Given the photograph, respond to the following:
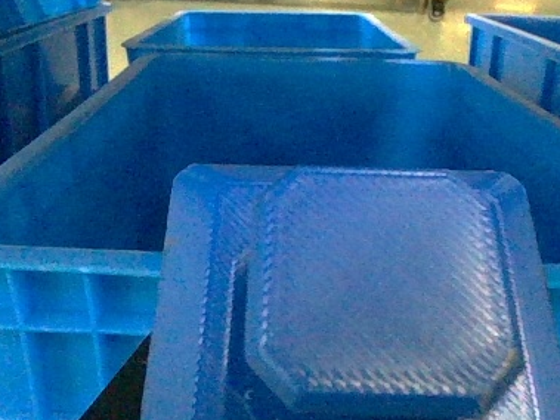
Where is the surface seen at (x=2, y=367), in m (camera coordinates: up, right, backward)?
(-0.058, -0.101, -0.219)

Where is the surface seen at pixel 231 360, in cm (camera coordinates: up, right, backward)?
(-1.6, -0.5, -6.3)

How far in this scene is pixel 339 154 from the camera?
24.34 inches

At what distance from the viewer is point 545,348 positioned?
0.216 feet

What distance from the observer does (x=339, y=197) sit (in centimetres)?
6.8

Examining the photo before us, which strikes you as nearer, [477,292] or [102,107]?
[477,292]

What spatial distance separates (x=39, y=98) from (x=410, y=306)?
28.94 inches

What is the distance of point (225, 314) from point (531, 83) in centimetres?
78.8

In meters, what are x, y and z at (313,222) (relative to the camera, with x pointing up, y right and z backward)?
(-0.001, 0.004, -0.066)

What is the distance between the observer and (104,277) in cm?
19.5

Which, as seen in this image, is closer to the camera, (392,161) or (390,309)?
(390,309)

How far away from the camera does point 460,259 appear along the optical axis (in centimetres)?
6.6

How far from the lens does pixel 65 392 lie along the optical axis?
0.734 feet

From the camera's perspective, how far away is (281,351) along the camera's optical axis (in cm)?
5.9

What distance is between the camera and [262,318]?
6.1 centimetres

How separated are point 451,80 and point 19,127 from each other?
0.470 meters

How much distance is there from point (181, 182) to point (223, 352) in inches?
0.84

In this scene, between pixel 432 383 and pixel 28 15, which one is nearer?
pixel 432 383

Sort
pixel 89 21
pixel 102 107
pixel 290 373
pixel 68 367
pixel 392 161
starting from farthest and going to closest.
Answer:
pixel 89 21, pixel 392 161, pixel 102 107, pixel 68 367, pixel 290 373

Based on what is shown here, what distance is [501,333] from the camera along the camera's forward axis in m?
0.063

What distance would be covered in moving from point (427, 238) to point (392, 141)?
0.555 metres

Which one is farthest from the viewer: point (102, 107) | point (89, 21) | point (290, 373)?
point (89, 21)
